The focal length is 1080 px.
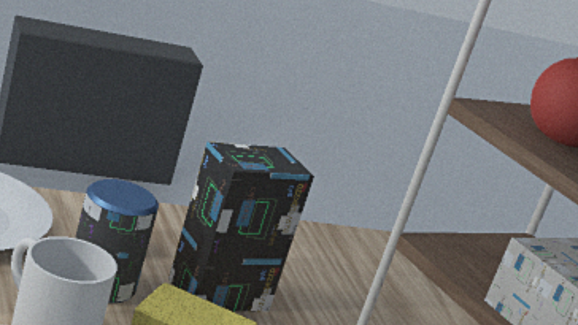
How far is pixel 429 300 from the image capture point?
1.322m

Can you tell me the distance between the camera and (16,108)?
2.698m

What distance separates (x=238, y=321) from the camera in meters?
1.066

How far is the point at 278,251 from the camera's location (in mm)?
1144

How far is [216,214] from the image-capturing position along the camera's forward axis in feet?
3.587

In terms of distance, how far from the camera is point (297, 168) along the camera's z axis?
3.685ft

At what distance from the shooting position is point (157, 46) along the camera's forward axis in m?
2.830
